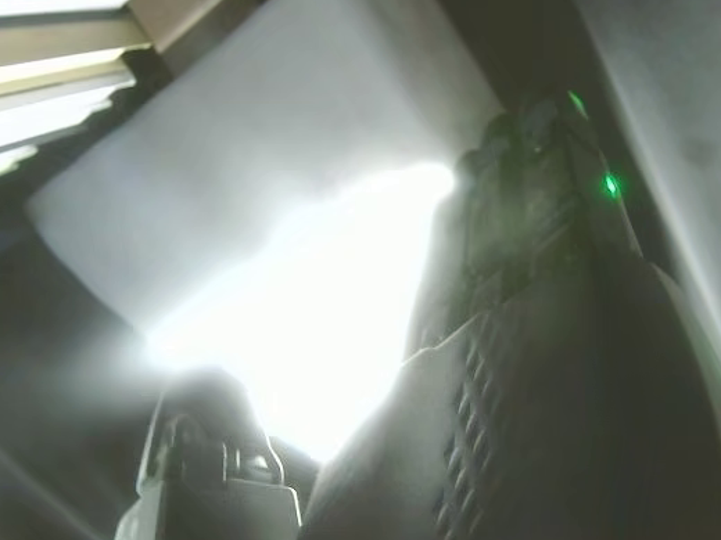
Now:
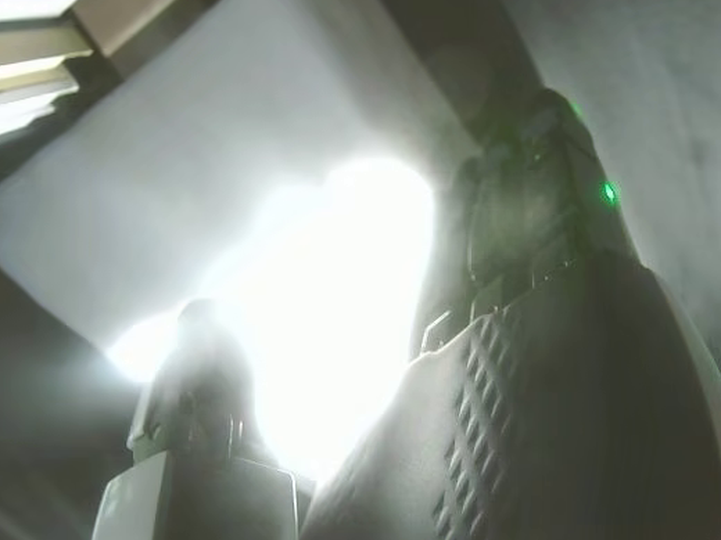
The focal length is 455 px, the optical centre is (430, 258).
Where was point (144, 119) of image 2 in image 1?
[196, 114]
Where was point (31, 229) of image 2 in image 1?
[84, 219]
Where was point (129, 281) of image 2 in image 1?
[176, 273]
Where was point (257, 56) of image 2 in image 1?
[308, 51]
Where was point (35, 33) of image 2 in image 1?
[97, 26]
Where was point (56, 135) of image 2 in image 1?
[111, 128]
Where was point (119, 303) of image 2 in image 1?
[166, 294]
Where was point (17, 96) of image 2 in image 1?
[76, 88]
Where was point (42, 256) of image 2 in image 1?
[94, 246]
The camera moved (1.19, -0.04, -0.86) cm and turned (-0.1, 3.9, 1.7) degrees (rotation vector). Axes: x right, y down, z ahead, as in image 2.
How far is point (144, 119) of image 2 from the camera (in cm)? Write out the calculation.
Same point in image 1: (196, 114)
Lens distortion: small
Corrected for the turn = (196, 114) rotated by (0.1, -3.9, -1.7) degrees = (151, 115)
Shift in x = 151 - 144 = 7 px, too small to triangulate
Estimated depth ≈ 39.3 cm
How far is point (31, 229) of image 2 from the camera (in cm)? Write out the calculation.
Same point in image 1: (84, 219)
Lens distortion: small
Corrected for the turn = (84, 219) rotated by (0.1, -3.9, -1.7) degrees = (31, 227)
Shift in y = 227 - 229 = -2 px, too small to triangulate
Estimated depth ≈ 46.5 cm
